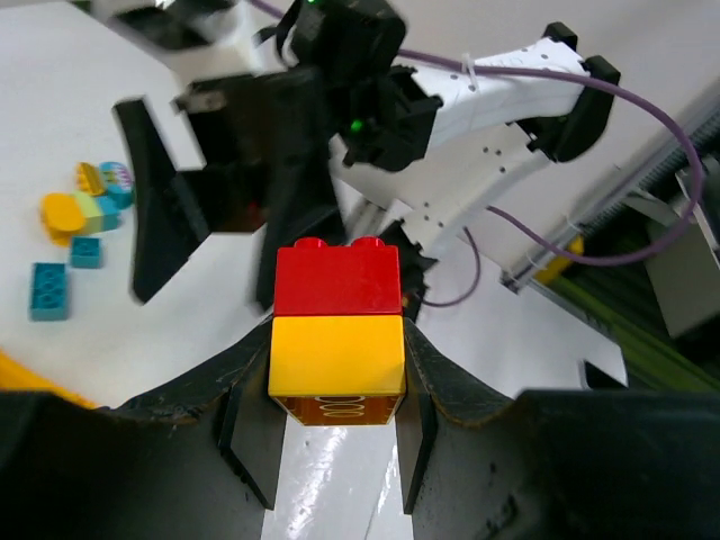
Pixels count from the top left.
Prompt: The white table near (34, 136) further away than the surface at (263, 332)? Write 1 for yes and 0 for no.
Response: 1

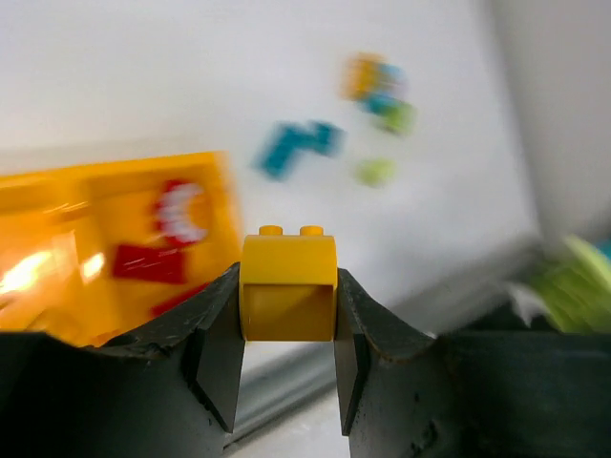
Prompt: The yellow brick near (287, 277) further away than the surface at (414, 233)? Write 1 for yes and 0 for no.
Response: 0

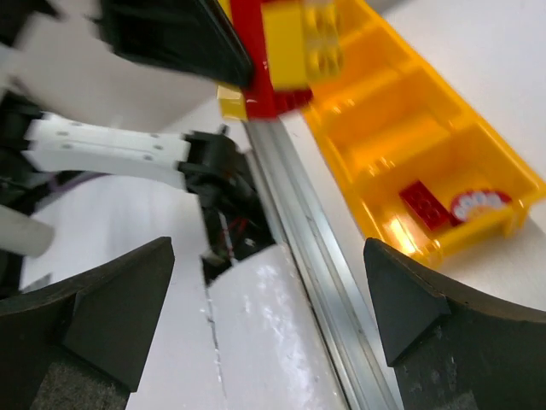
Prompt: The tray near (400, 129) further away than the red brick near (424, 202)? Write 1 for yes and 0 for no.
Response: 1

